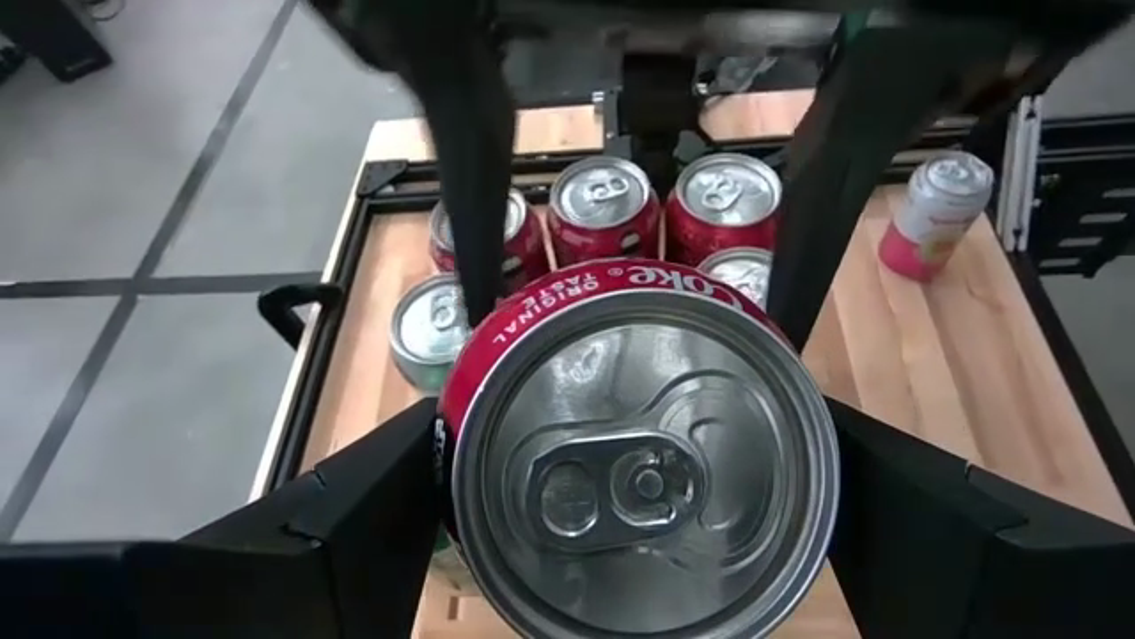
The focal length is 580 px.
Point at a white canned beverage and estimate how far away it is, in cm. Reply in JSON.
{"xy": [951, 180], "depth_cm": 51.5}
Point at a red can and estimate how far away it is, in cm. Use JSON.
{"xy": [605, 219], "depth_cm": 30.7}
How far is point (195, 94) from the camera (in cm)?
253.1
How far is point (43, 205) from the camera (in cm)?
222.3
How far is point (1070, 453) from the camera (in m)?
0.49
